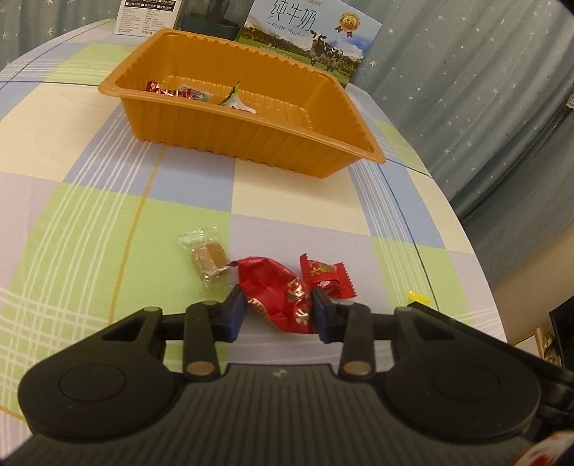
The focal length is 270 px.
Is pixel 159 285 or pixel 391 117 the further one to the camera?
pixel 391 117

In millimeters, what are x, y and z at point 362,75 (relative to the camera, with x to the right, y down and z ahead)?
(264, -479, 717)

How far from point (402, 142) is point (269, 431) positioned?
0.58m

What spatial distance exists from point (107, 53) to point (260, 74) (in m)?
0.28

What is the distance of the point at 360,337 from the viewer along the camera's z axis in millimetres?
76

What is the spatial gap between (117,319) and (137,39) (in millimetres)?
539

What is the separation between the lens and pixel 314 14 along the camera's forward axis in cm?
42.2

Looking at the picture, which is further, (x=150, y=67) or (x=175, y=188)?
(x=150, y=67)

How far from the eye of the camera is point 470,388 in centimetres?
4.2

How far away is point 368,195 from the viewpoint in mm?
321

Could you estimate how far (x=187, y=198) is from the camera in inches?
8.17

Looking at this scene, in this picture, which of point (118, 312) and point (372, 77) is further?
point (372, 77)

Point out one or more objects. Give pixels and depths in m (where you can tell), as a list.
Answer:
- clear-wrapped brown sweet (207, 258)
- red candy (276, 293): 0.146 m
- small red packet (324, 277): 0.191 m
- orange tray (250, 150): 0.248 m
- tablecloth (107, 215): 0.167 m

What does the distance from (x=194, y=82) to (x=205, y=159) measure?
6.58 inches

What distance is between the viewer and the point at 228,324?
9.4 centimetres

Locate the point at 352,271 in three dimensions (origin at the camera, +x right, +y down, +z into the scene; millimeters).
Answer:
(65, 39, 229)

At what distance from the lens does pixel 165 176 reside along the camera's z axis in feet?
0.69

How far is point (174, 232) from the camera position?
0.602 feet
